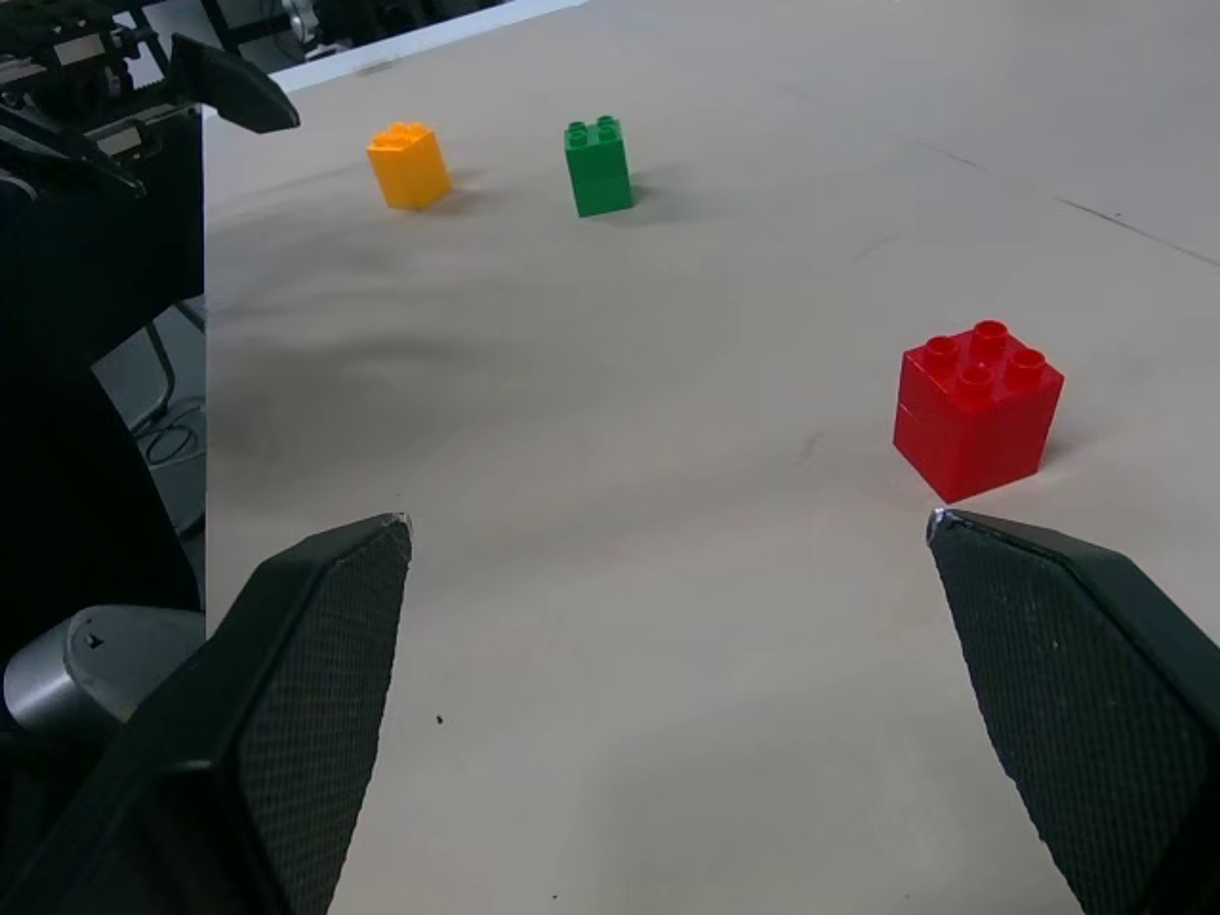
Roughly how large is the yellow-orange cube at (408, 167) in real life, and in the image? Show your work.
Actual span ≈ 4.9 cm
Endpoints: (394, 123), (422, 208)
Span in the image = √((422 − 394)² + (208 − 123)²) = 89 px
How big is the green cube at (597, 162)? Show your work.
Actual span ≈ 4.4 cm
Endpoints: (590, 125), (606, 211)
Span in the image = √((606 − 590)² + (211 − 125)²) = 87 px
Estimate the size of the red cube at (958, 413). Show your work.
Actual span ≈ 4.5 cm
Endpoints: (894, 436), (1062, 379)
Span in the image = √((1062 − 894)² + (436 − 379)²) = 177 px
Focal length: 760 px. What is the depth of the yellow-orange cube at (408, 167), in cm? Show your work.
Distance from the camera = focal length × actual span ÷ span in the image = 760 × 4.9 ÷ 89 = 41.8 cm
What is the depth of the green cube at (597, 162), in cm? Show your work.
Distance from the camera = focal length × actual span ÷ span in the image = 760 × 4.4 ÷ 87 = 38.4 cm
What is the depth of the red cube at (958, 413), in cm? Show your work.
Distance from the camera = focal length × actual span ÷ span in the image = 760 × 4.5 ÷ 177 = 19.3 cm
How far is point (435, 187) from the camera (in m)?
0.442
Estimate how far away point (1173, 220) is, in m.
0.278
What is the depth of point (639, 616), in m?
0.198
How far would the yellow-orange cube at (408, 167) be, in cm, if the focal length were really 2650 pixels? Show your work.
Distance from the camera = focal length × actual span ÷ span in the image = 2650 × 4.9 ÷ 89 = 145.9 cm
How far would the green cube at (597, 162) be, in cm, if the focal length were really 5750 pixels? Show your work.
Distance from the camera = focal length × actual span ÷ span in the image = 5750 × 4.4 ÷ 87 = 290.8 cm
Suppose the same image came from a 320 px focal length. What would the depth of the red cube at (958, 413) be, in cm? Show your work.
Distance from the camera = focal length × actual span ÷ span in the image = 320 × 4.5 ÷ 177 = 8.1 cm
